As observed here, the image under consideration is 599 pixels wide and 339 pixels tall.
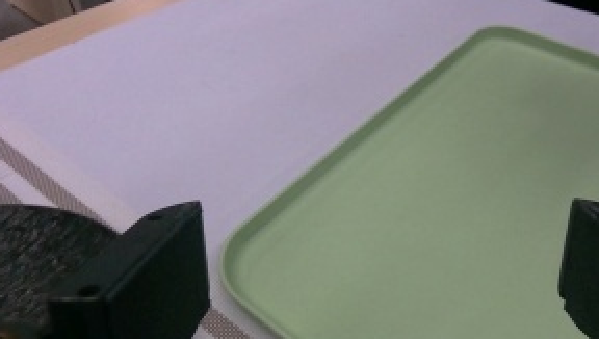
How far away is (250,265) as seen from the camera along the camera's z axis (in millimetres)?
267

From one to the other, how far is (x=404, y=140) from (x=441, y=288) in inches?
5.14

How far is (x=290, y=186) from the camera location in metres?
0.299

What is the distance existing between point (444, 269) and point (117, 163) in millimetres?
239

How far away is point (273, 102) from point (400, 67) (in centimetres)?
12.8

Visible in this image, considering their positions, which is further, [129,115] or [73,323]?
[129,115]

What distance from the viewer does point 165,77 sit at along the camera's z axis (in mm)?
421

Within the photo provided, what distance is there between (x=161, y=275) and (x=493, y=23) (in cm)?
49.8

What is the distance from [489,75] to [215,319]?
320 mm

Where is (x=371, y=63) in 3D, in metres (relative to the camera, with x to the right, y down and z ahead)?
(0.069, -0.101, 0.432)

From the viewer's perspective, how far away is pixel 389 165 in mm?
323

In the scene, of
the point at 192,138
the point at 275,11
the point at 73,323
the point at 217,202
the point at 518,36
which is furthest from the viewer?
the point at 275,11

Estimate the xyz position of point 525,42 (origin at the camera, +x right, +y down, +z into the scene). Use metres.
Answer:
(0.227, -0.128, 0.436)

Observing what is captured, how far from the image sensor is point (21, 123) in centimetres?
37.6

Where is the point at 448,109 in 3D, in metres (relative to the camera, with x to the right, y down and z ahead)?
(0.125, -0.051, 0.371)

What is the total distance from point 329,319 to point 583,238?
0.175 m

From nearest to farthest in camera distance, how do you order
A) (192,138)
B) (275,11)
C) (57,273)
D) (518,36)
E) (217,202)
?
(57,273) < (217,202) < (192,138) < (518,36) < (275,11)

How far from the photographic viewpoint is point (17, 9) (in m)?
1.289

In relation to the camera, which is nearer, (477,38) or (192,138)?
(192,138)

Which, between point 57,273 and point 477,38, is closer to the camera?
point 57,273

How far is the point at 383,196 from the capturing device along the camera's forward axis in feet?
0.988

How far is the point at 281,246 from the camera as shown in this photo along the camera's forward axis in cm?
27.5

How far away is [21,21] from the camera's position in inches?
49.12
